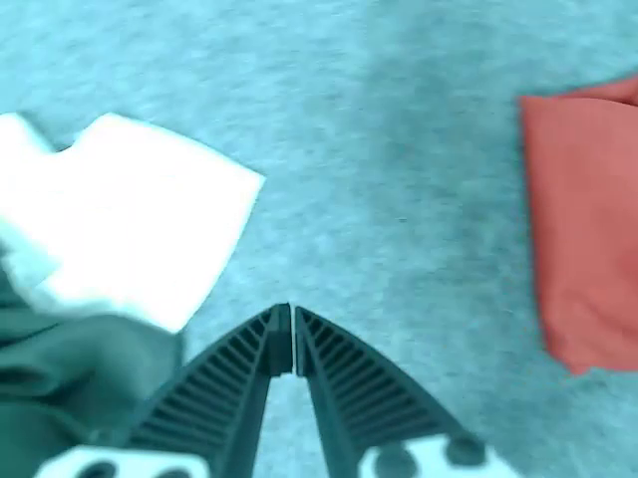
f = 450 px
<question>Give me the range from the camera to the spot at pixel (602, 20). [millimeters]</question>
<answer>230</answer>
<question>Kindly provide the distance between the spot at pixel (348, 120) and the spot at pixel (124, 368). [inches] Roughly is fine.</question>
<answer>7</answer>
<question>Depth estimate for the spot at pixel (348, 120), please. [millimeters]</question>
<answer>244</answer>
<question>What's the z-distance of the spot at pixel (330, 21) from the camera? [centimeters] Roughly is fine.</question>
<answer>24</answer>
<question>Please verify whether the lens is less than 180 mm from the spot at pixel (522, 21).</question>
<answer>No.</answer>
